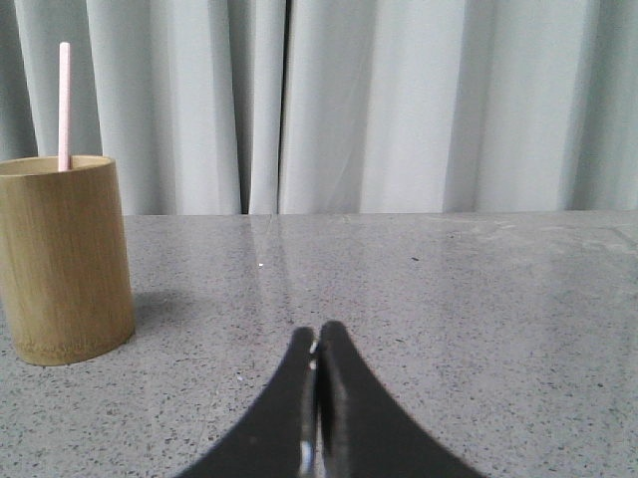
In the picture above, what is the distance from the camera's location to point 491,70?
674 mm

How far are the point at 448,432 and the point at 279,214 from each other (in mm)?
466

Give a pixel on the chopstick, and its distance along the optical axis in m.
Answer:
(65,106), 0.359 m

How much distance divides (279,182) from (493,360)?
43.1 cm

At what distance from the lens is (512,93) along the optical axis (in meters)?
0.67

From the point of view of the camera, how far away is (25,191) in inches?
11.44

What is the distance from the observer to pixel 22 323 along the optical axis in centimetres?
31.8

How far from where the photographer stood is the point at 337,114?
682 mm

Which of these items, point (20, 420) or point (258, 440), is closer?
point (258, 440)

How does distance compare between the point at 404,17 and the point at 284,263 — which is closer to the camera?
the point at 284,263

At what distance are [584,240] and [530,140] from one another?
0.580 ft

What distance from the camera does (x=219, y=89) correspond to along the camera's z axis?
2.127ft

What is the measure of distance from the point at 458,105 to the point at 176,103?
1.245 feet

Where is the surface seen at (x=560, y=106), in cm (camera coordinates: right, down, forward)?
(32.6, -16.2, 66.0)

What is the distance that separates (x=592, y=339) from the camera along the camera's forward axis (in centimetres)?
35.4

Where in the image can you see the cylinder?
(61, 257)

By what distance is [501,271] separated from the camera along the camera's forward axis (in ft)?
1.58

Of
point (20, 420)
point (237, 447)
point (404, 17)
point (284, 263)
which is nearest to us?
point (237, 447)

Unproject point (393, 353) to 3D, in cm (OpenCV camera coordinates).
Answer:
(5.3, 8.6, 33.8)
